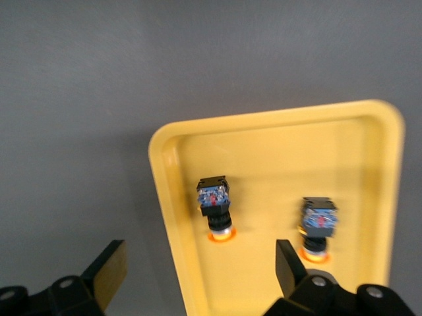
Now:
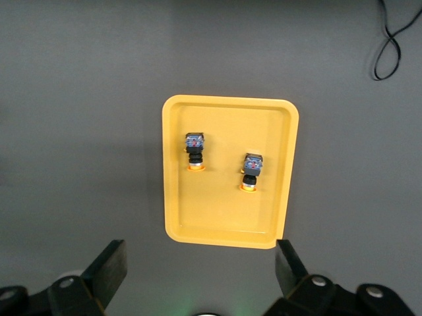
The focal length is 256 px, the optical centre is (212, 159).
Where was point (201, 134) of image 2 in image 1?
[222, 181]
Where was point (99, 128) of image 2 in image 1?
[62, 190]
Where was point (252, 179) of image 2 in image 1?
[320, 243]
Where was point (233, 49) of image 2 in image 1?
[258, 22]
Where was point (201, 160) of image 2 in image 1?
[229, 223]
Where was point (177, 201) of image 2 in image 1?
[200, 280]
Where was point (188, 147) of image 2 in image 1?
[204, 207]
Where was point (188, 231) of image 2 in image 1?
out of view
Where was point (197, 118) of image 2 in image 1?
[211, 154]
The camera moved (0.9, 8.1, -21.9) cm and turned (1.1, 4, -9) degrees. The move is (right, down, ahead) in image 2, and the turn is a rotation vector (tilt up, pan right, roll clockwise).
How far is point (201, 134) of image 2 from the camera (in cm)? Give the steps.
In image 1: (222, 181)
Lens distortion: small
With the camera's turn undone = (222, 181) rotated by (-1.1, -4, 9) degrees = (200, 186)
Disparity in y = 186 - 134 = 52 px
Pixels from centre = 186 - 159 = 27 px
Depth = (focal length * move down - pixels from centre * move ahead) / disparity = (256 * 8.1 - 27 * (-21.9)) / 52 = (2073.6 - (-591.3)) / 52 = 2664.9 / 52 = 51.2 cm
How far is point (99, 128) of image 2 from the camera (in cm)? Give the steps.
In image 1: (62, 190)
Lens distortion: small
With the camera's turn undone = (62, 190) rotated by (-1.1, -4, 9) degrees = (33, 170)
Disparity in x = 33 - 99 = -66 px
Pixels from centre = 33 - 212 = -179 px
Depth = (focal length * move right - pixels from centre * move ahead) / disparity = (256 * 0.9 - (-179) * (-21.9)) / (-66) = (230.4 - 3920.1) / (-66) = -3689.7 / (-66) = 55.9 cm
